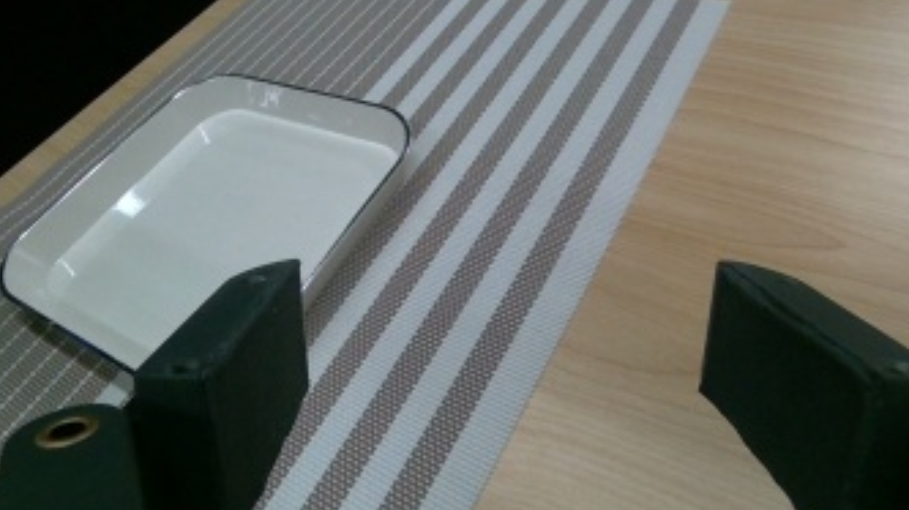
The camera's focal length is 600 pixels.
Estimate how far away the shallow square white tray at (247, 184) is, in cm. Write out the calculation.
Physical size ≈ 15.5 cm
Opposite edges: (86, 340), (350, 99)
Apparent size = √((350 − 86)² + (340 − 99)²) = 357 px
Depth = focal length × physical size / apparent size = 600 × 15.5 / 357 = 26.1 cm
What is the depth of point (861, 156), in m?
0.221
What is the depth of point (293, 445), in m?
0.197
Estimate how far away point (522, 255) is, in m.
0.225
